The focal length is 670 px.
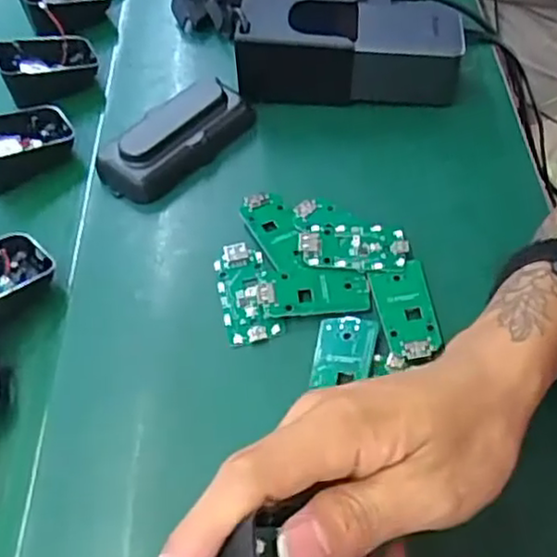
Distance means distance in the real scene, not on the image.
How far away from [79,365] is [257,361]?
9.7 cm

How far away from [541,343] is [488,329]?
2.5 centimetres

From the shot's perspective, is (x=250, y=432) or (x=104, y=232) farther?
(x=104, y=232)

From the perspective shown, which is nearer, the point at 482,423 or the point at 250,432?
the point at 482,423

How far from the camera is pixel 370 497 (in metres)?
0.23

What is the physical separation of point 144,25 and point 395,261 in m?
0.31

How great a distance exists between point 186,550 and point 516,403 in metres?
0.13

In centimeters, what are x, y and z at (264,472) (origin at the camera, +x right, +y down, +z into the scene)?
(-0.4, 6.2, 22.3)

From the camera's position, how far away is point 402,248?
1.298 feet

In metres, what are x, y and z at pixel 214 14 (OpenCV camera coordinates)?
(-0.050, -0.211, 0.522)

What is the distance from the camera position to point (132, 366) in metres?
0.38

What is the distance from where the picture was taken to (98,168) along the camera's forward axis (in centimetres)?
44.4

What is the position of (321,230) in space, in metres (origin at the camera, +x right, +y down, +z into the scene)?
(0.027, -0.030, 0.405)

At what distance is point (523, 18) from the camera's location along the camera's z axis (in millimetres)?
689

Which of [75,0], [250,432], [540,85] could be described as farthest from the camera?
[540,85]

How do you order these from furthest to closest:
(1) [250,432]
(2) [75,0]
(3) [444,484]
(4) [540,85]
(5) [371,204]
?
(4) [540,85] > (2) [75,0] > (5) [371,204] > (1) [250,432] > (3) [444,484]

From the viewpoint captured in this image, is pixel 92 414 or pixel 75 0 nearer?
pixel 92 414

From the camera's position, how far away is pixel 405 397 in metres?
0.25

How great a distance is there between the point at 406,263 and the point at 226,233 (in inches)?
4.39

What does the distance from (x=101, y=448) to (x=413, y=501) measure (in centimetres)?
18.1

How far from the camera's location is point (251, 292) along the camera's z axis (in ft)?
1.28

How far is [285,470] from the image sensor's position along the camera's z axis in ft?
0.74

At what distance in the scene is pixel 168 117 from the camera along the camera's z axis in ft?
1.46
